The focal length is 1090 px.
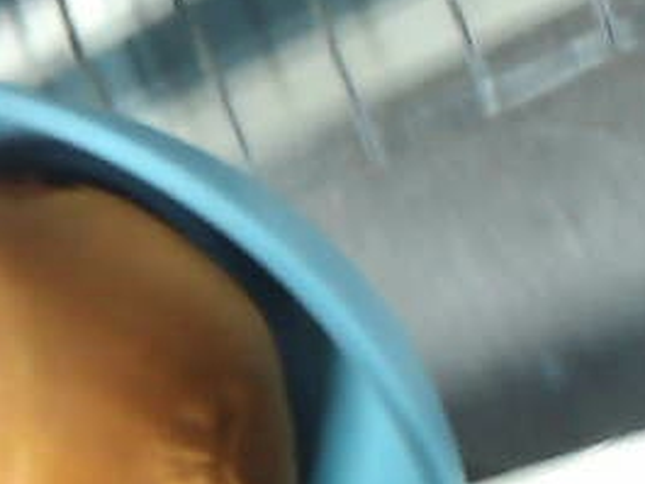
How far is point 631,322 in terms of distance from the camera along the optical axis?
0.856 feet

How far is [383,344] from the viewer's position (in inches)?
4.23

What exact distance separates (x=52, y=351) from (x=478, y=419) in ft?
0.577

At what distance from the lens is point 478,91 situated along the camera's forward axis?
0.886 feet

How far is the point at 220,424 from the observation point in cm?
12.6

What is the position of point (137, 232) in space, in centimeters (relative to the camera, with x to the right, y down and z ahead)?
(-2.1, -0.1, 13.0)

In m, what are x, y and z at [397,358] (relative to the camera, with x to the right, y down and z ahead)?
(0.007, 0.012, 0.110)

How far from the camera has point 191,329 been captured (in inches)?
5.03

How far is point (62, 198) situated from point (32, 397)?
0.025m

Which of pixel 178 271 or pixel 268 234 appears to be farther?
pixel 178 271

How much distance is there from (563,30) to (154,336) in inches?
6.54

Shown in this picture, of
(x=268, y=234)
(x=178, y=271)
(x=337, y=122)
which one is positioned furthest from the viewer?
(x=337, y=122)

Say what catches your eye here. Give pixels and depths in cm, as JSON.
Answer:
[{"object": "potato", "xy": [25, 468], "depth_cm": 11.6}]

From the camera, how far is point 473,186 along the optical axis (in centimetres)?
27.3

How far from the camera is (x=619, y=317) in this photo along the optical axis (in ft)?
0.859

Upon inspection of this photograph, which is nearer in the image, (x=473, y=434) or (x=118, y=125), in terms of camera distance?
(x=118, y=125)

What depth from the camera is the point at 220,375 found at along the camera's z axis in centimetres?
12.8

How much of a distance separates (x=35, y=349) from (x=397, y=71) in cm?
17.3
